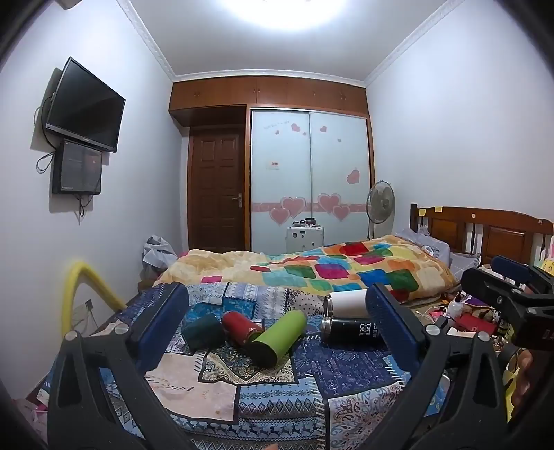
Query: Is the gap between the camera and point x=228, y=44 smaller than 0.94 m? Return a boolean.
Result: False
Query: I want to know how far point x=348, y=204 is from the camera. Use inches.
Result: Close to 96.4 in.
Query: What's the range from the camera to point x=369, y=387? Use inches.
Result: Around 10.1 in.
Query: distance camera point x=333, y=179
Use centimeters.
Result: Somewhere near 241.5 cm.
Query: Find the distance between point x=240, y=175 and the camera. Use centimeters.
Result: The depth is 291.5 cm.
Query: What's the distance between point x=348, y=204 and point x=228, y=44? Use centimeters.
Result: It comes to 228.4 cm.
